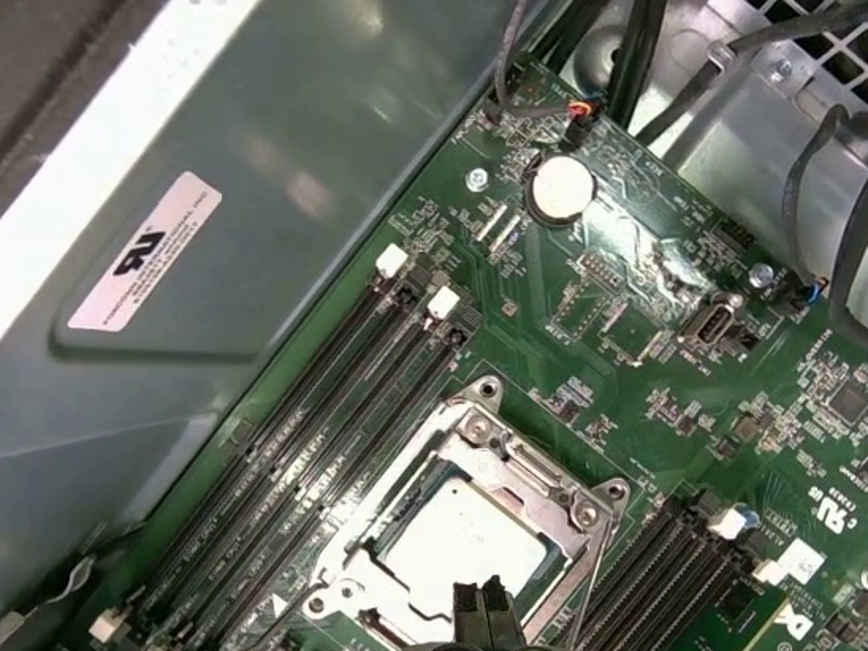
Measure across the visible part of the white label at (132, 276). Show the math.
True size ≈ 3.0 cm
Edges: (92, 330), (204, 182)
Size in the image = √((204 - 92)² + (330 - 182)²) = 186 px
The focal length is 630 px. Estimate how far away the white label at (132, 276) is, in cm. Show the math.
Depth = focal length × true size / size in the image = 630 × 3.0 / 186 = 10.2 cm
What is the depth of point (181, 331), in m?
0.133
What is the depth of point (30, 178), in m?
0.061
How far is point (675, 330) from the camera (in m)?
0.212
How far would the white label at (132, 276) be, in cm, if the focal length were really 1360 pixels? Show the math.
Depth = focal length × true size / size in the image = 1360 × 3.0 / 186 = 21.9 cm
